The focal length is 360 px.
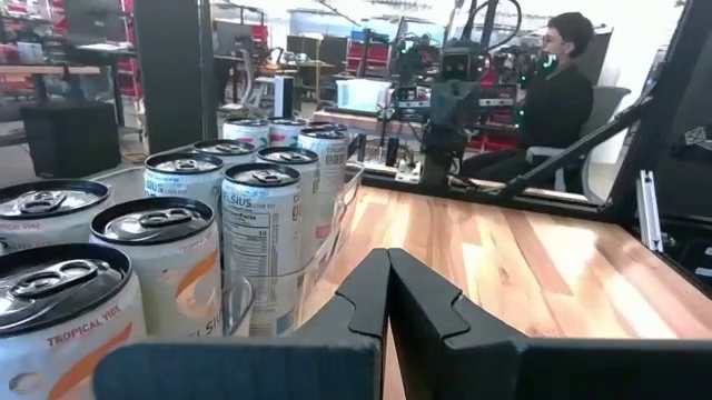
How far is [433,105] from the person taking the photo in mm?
555

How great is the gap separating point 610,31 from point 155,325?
119.72 inches

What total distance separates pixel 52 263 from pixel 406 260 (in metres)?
0.149

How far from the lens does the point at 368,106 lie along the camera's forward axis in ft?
7.923

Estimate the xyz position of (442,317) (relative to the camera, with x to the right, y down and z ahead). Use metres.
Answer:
(0.015, 0.020, 0.065)

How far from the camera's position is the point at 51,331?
123mm

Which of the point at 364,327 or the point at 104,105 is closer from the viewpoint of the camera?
the point at 364,327

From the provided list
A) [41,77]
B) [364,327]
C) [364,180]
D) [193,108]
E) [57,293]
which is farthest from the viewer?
[41,77]

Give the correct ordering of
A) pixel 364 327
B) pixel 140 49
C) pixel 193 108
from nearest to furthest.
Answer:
pixel 364 327, pixel 140 49, pixel 193 108

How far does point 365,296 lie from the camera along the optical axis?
0.239ft

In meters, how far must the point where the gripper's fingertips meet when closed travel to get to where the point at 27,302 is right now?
0.131

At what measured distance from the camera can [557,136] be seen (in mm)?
2122

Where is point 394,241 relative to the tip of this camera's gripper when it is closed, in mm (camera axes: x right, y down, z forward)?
(47, 41, 463)

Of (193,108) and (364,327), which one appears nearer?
(364,327)

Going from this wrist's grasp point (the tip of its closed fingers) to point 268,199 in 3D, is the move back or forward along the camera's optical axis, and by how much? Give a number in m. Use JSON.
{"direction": "forward", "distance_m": 0.160}

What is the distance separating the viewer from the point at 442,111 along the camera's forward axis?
550 millimetres

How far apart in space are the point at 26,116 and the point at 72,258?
12.400 ft

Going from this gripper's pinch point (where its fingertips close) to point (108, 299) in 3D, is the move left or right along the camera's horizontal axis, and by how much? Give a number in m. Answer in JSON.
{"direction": "left", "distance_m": 0.108}

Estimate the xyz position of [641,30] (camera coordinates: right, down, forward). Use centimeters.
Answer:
(184.4, -113.1, 232.5)

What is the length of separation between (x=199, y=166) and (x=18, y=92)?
3.922 m

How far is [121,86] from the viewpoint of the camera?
3.696 meters

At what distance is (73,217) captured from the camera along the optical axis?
189mm

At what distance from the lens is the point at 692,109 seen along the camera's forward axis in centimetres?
69.6

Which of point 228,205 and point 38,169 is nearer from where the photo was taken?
point 228,205

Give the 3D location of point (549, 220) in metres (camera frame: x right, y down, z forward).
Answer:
(0.396, 0.035, 0.746)

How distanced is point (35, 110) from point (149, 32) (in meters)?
1.270

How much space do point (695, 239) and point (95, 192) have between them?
0.996m
